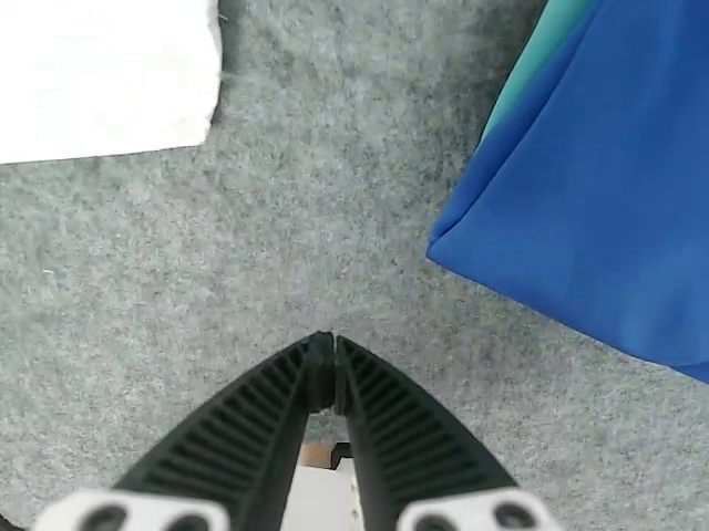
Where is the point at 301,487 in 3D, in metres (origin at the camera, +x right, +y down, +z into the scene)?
(-0.031, 0.107, 0.243)

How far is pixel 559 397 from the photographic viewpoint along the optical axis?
0.256m

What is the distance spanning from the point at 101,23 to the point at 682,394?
0.318 metres

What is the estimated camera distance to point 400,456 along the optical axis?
9.0cm

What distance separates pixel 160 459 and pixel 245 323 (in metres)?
0.158

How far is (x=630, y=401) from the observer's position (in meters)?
0.257

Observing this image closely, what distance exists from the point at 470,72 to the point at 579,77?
0.063 m

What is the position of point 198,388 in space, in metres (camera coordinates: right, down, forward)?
(-0.084, 0.062, 0.254)

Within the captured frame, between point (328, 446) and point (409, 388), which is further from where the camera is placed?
point (328, 446)

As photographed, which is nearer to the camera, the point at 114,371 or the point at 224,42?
the point at 224,42

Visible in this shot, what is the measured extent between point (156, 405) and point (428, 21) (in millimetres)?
222

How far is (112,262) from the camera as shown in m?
0.232

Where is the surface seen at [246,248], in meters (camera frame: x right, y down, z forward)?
(-0.054, -0.008, 0.229)

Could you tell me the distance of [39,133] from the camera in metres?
0.212

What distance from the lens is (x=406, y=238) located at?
0.745 feet

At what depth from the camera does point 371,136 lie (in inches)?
8.36

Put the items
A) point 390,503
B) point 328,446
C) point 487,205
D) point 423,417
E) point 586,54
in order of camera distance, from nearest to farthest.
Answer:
point 390,503 → point 423,417 → point 586,54 → point 487,205 → point 328,446

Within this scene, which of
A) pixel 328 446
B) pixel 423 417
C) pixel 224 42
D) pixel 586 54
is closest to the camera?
pixel 423 417

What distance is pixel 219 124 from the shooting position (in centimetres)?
21.1

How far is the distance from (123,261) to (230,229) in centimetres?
5.3

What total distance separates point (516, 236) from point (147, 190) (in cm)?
15.7

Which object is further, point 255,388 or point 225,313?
point 225,313

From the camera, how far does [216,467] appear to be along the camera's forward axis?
85 millimetres
